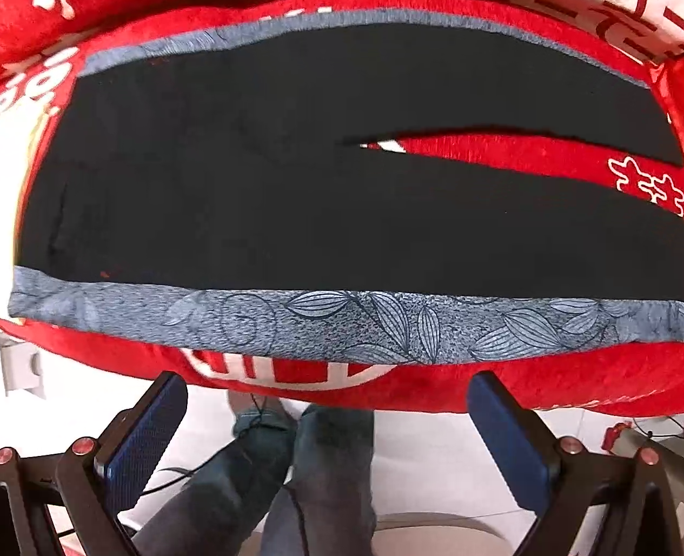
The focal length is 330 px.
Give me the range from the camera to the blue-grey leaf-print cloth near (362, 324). That's 25.6 cm.
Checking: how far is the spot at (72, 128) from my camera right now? About 27.0 cm.
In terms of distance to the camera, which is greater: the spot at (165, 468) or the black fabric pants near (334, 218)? The spot at (165, 468) is deeper.
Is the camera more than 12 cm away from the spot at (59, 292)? Yes.
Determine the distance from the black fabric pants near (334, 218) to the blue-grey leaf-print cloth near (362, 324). That's roughly 8.4 cm.
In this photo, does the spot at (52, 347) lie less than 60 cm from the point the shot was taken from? Yes.
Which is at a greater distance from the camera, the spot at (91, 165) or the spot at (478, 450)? The spot at (478, 450), by depth.
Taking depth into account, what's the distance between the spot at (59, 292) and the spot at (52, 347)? It's about 17.2 cm.
